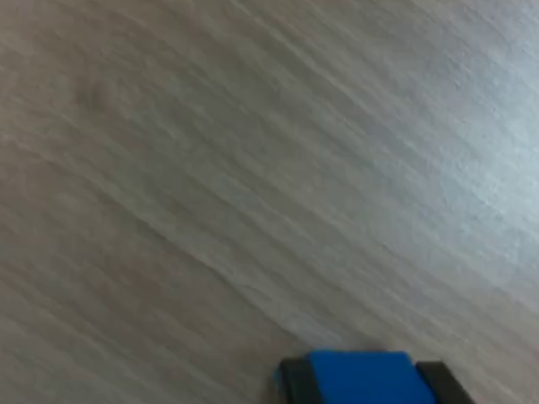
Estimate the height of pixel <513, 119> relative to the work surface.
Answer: about 0 mm
